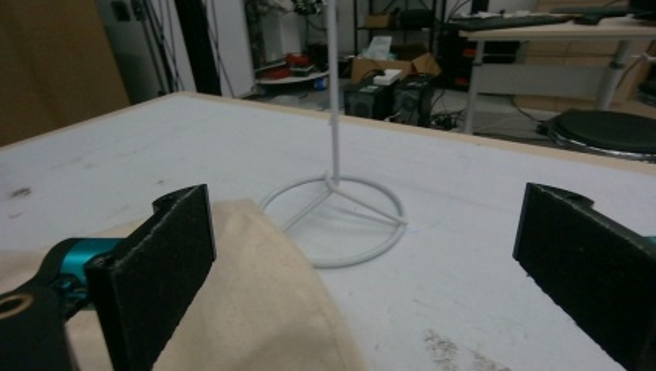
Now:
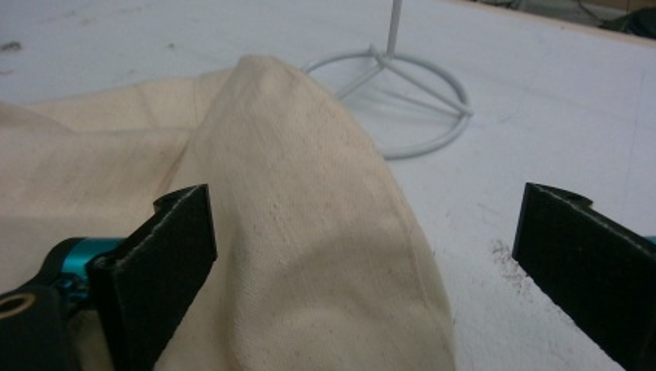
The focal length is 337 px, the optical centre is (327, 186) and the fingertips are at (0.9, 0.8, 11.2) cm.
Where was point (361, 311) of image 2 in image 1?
out of view
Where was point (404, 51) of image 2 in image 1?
[353, 173]
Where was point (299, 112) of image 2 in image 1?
[251, 245]
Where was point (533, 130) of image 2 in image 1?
[457, 232]
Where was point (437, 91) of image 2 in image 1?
[376, 207]
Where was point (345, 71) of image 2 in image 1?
[305, 194]
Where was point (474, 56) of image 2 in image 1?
[409, 173]
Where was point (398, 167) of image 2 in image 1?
[348, 274]
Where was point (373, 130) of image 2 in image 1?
[327, 243]
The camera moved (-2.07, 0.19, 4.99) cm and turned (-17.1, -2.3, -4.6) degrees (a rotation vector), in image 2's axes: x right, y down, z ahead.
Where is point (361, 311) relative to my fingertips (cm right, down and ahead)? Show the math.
In image 1: out of view, so can't triangulate
Depth by eye ≈ 12.1 cm
Right of the camera = (x - centre x) * depth / focal length = (361 - 327) * 12.1 / 337 = 1.2 cm
Down from the camera = (y - centre y) * depth / focal length = (311 - 186) * 12.1 / 337 = 4.5 cm
From the fingertips = (right, down, depth) - fingertips = (1.2, 4.5, 12.1) - (0.9, 0.8, 11.2) = (0.3, 3.7, 0.9) cm
Would the fingertips close on that exact spot? no
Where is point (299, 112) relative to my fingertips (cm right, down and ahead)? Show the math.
In image 1: (251, 245)
Lens distortion: small
With the camera's turn undone = (251, 245) rotated by (17.1, 2.3, 4.6) degrees = (265, 138)
Disparity in x = 265 - 299 = -34 px
Pixels from centre = 265 - 327 = -62 px
Depth = (focal length * move right - pixels from centre * move ahead) / disparity = (337 * (-2.07) - (-62) * 4.99) / (-34) = (-697.59 - (-309.38)) / (-34) = -388.21 / (-34) = 11.4 cm
Right of the camera = (x - centre x) * depth / focal length = (299 - 327) * 11.4 / 337 = -0.9 cm
Down from the camera = (y - centre y) * depth / focal length = (112 - 186) * 11.4 / 337 = -2.5 cm
From the fingertips = (right, down, depth) - fingertips = (-0.9, -2.5, 11.4) - (0.9, 0.8, 11.2) = (-1.8, -3.3, 0.2) cm
Would the fingertips close on that exact spot? no
